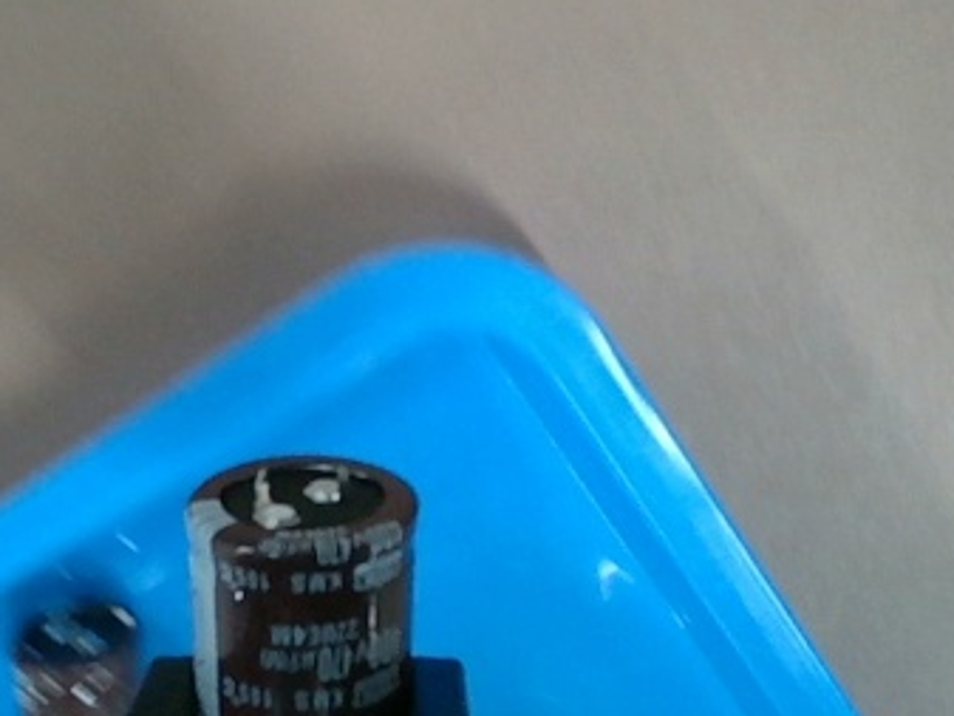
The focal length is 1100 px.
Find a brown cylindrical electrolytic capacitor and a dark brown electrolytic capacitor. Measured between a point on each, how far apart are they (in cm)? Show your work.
Brown cylindrical electrolytic capacitor: at (301, 539), depth ~ 13.1 cm
Dark brown electrolytic capacitor: at (75, 657), depth ~ 24.5 cm
Offset in the image plane ~ 7.5 cm
Depth offset = 24.5 - 13.1 = 11.4 cm
Distance = sqrt(offset in the image plane**2 + depth offset**2) = sqrt(7.5**2 + 11.4**2) = 13.6 cm
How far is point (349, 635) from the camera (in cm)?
13.5
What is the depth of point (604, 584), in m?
0.257
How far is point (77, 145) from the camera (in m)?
0.234
